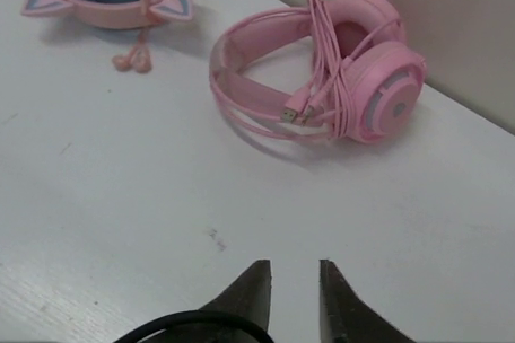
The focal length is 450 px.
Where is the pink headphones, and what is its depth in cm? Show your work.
Position in the image: (361, 90)
Opposite edges: (211, 60), (425, 69)
Span in pixels = sqrt((425 - 211)^2 + (69 - 60)^2) = 214 px
Real span: about 21.4 cm
Distance = focal length * real span / span in pixels = 450 * 21.4 / 214 = 45.0 cm
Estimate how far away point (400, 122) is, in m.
0.464
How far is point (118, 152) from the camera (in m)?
0.435
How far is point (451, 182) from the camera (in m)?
0.487
